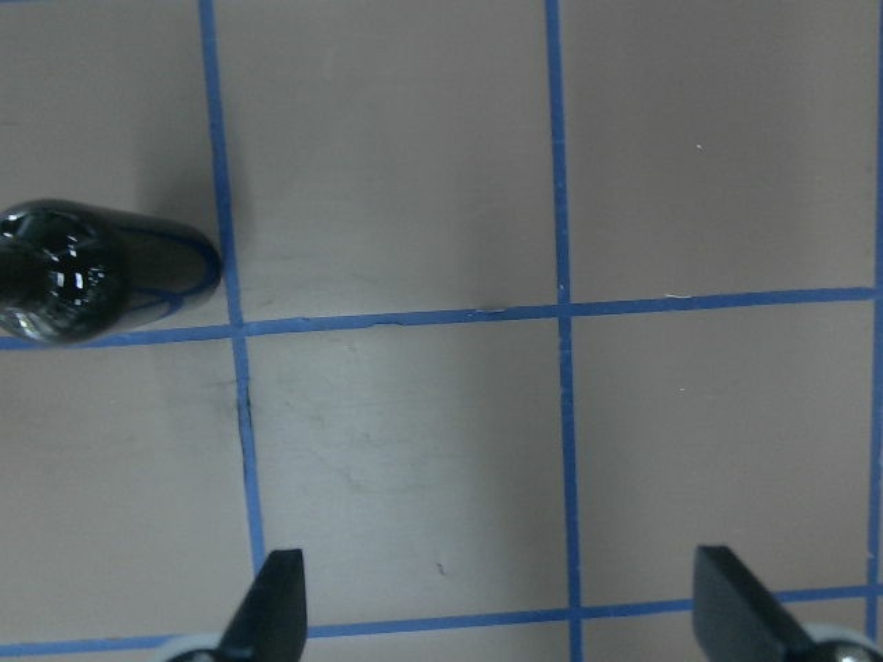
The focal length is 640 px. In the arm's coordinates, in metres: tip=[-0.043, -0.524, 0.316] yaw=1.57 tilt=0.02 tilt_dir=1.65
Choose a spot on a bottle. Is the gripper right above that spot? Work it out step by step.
Bottle: at (87, 272)
Spot straight below the gripper: (451, 366)
Error right in the picture ≈ -0.176 m
Error up in the picture ≈ 0.074 m
Picture right, in the arm's axes = (cos(yaw), sin(yaw)) = (cos(1.57), sin(1.57)) = (0.001, 1.000)
Picture up, in the arm's axes = (-sin(yaw), cos(yaw)) = (-1.000, 0.001)
Move = error right × picture right + error up × picture up = -0.176 × (0.001, 1.000) + 0.074 × (-1.000, 0.001) = (-0.074, -0.176) m
Target = tip + move = (-0.043, -0.524) + (-0.074, -0.176) = (-0.117, -0.700) m
Length of the move = √((-0.074)² + (-0.176)²) = 0.191 m
Lined up (within 0.02 m)? 0.191 ≥ 0.02, so no
